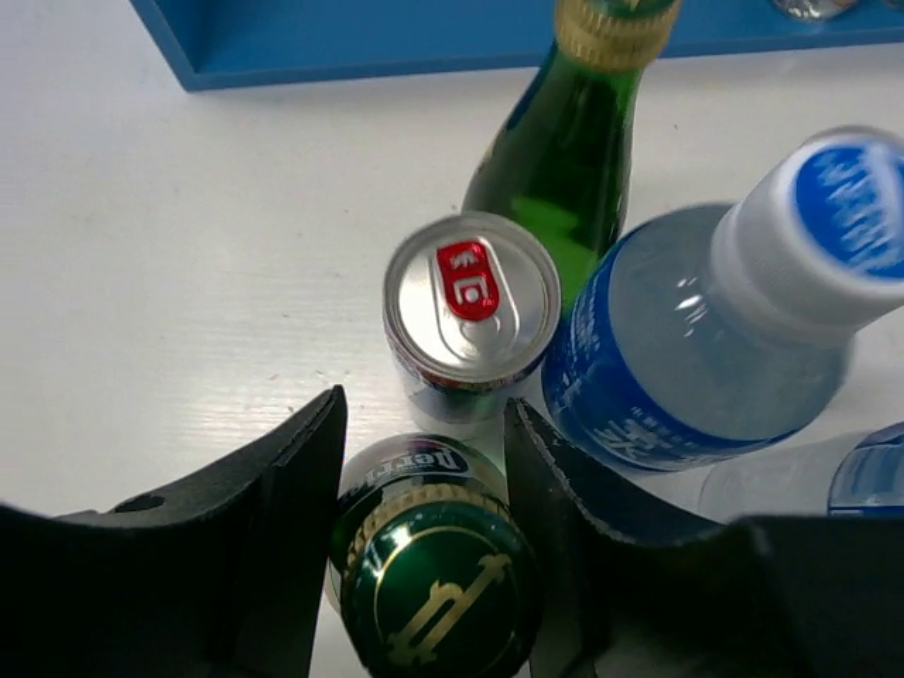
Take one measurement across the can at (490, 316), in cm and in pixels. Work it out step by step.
Actual span ≈ 5.1 cm
Edges: (392, 350), (560, 293)
Span in the image = √((560 - 392)² + (350 - 293)²) = 177 px
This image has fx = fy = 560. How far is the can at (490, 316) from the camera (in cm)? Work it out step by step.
Distance from the camera = focal length × actual span / span in the image = 560 × 5.1 / 177 = 16.1 cm
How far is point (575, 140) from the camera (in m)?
0.158
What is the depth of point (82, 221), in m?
0.308
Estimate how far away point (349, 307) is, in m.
0.295
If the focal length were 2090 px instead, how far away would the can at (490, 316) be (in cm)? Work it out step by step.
Distance from the camera = focal length × actual span / span in the image = 2090 × 5.1 / 177 = 60.2 cm
